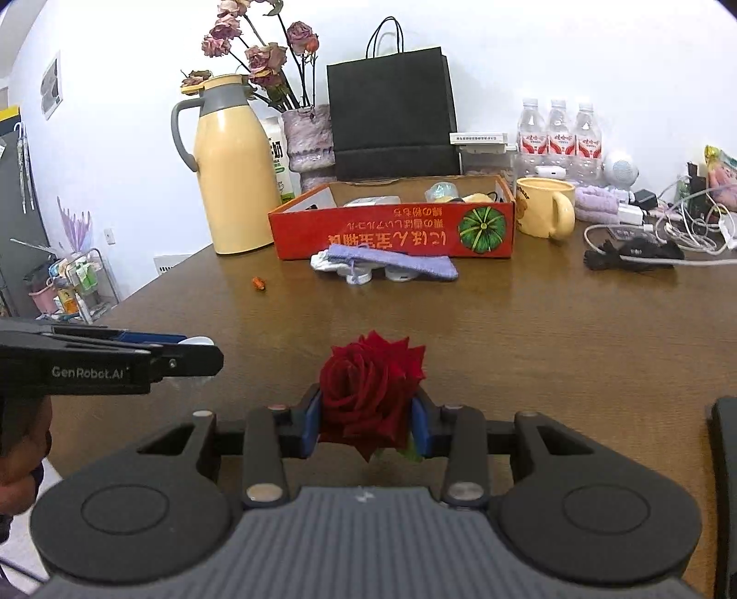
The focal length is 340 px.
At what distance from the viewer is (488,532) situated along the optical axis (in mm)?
45

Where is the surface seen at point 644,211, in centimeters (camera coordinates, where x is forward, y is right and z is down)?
(51.7, 56.8, -20.2)

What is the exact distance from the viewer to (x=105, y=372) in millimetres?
111

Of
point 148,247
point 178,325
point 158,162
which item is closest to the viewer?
point 178,325

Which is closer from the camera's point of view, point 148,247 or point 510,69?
point 510,69

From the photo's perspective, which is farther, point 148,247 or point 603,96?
point 148,247

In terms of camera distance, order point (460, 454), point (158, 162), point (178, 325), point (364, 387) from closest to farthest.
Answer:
point (460, 454) → point (364, 387) → point (178, 325) → point (158, 162)

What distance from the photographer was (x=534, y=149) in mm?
578

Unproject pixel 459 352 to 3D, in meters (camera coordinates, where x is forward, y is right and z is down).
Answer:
(0.263, 0.071, 0.033)

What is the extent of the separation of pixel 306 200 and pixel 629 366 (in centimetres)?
51.5

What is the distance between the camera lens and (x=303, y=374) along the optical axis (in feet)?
0.869

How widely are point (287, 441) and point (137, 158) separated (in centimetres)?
143.7

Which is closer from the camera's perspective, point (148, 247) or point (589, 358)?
point (589, 358)

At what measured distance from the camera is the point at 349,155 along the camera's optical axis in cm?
67.0

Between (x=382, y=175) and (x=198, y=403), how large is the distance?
57.4 centimetres

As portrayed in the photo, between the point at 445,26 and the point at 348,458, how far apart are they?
0.796m

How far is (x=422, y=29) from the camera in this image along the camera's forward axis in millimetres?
557

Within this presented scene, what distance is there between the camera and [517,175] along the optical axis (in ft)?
1.974

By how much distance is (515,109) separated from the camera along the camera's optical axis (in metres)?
0.590

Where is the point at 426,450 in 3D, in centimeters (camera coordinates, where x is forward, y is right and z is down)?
(9.2, 1.7, 4.0)

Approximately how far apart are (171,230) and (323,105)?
2.741 feet

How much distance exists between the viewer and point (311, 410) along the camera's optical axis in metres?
0.107

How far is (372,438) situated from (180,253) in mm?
1314
